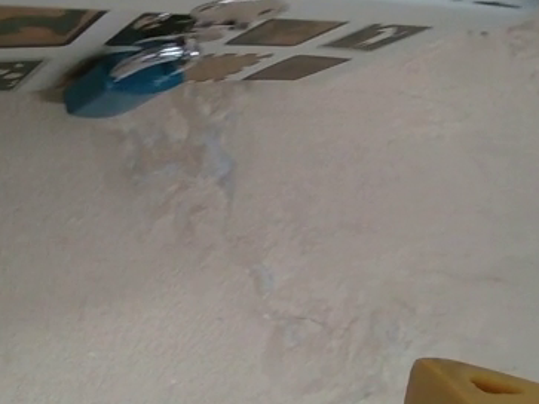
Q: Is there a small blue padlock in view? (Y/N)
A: Y
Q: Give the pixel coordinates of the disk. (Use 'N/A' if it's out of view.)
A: N/A
